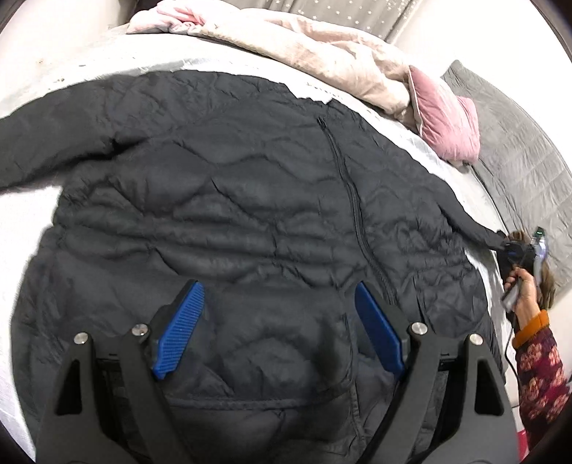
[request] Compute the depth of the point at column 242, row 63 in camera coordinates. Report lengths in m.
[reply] approx. 0.423 metres
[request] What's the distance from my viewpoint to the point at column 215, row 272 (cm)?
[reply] approx. 13.1 centimetres
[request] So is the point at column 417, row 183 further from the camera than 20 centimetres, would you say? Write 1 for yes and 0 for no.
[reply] 1
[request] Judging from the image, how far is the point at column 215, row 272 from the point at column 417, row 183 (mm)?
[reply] approx. 334 millimetres
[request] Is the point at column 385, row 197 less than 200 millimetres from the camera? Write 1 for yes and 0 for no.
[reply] 0
